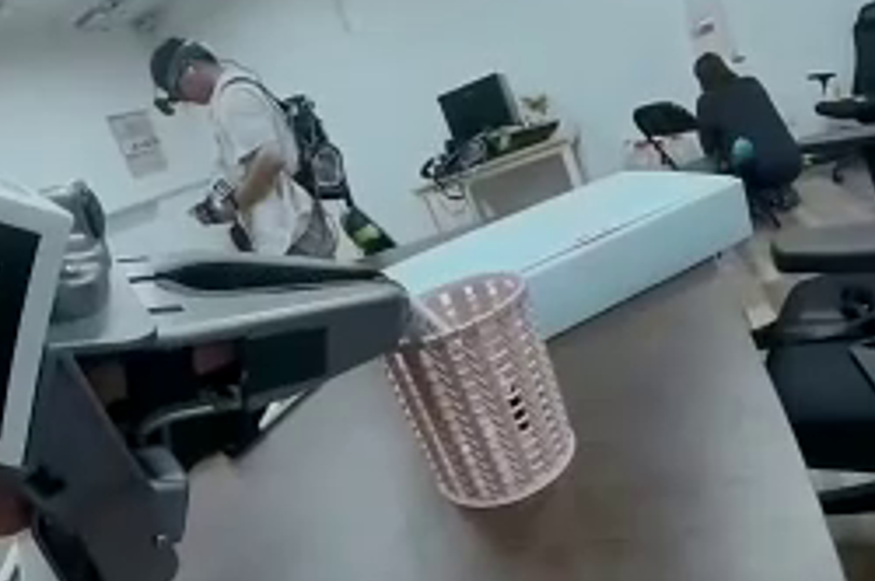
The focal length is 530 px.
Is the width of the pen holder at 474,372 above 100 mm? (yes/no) no
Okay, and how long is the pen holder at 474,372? about 126 mm
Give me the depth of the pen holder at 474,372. about 237 mm
